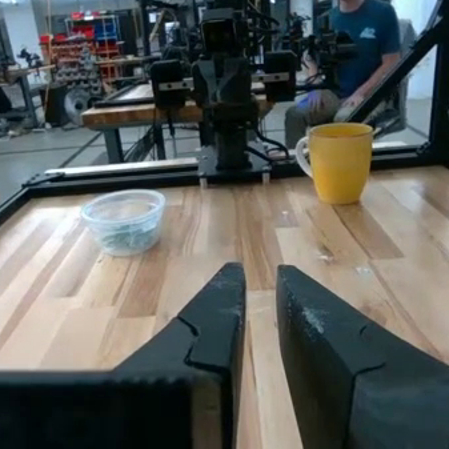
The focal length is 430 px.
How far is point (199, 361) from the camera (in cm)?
6.0
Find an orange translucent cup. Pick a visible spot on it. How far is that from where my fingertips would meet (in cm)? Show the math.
Where the fingertips would meet: at (266, 289), depth ≈ 11.0 cm
Orange translucent cup: at (337, 160), depth ≈ 58.5 cm
Ahead = object depth - fingertip depth = 58.5 - 11.0 = 47.5 cm
Right of the fingertips ≈ 14.1 cm
Down from the fingertips ≈ -9.1 cm
Total distance = √(ahead² + right² + down²) = √(47.5² + 14.1² + (-9.1)²) = 50.4 cm
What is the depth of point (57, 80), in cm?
451.8
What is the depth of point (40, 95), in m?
4.805
